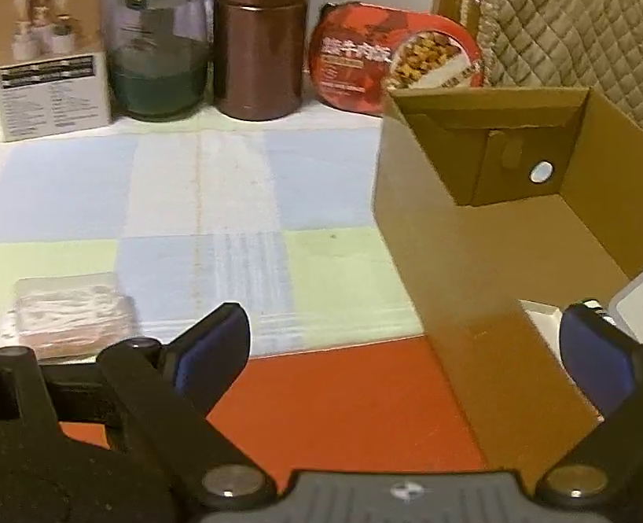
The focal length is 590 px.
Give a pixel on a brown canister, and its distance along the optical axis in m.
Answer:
(262,28), 0.603 m

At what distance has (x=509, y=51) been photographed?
0.732 m

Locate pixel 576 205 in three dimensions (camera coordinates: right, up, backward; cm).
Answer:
(26.0, 5.3, -56.1)

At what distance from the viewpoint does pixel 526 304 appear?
46.7 cm

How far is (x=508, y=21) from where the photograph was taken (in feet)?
2.304

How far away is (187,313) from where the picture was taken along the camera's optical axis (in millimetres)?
451

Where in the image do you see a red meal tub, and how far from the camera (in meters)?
(394, 60), 0.654 meters

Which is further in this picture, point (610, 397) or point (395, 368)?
point (395, 368)

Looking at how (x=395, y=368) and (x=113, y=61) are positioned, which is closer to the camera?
(x=395, y=368)

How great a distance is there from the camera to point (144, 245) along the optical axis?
1.643ft

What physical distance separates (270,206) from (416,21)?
28.2 centimetres

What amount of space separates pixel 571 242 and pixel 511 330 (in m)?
0.275

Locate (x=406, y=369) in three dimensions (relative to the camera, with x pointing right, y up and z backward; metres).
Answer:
(0.060, -0.079, -0.423)

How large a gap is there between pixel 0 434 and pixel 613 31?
900mm

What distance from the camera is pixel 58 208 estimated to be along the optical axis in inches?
20.67

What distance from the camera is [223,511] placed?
0.208 feet

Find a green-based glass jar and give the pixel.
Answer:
[158,42]

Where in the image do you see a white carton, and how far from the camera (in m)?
(43, 42), 0.540 m

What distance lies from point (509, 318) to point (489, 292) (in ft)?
0.077

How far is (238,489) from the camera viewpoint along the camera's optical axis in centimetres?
6.5

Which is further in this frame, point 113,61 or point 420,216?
point 113,61
